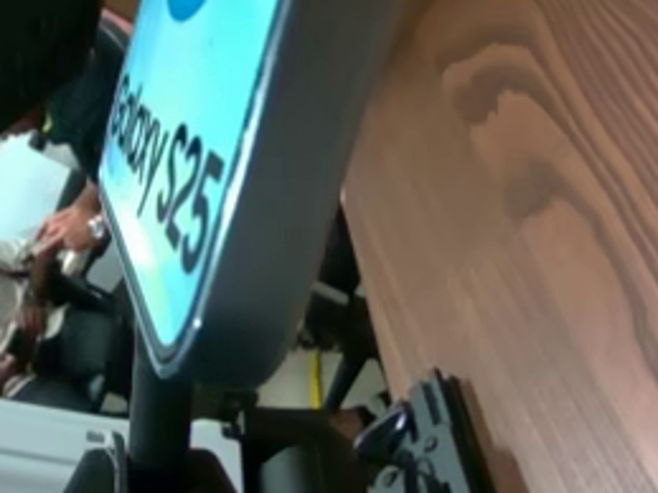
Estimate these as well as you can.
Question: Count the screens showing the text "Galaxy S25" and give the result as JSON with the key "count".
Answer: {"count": 1}

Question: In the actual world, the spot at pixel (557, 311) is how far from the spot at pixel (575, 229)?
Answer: 2.1 in

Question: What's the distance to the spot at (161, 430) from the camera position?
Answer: 3.5 in

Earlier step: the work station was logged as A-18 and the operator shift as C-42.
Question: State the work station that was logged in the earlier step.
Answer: The work station was logged as A-18.

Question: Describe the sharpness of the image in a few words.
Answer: Soft and somewhat blurry.

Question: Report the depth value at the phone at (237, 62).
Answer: 2.2 in

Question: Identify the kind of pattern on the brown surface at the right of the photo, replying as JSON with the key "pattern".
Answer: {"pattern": "wood grain"}

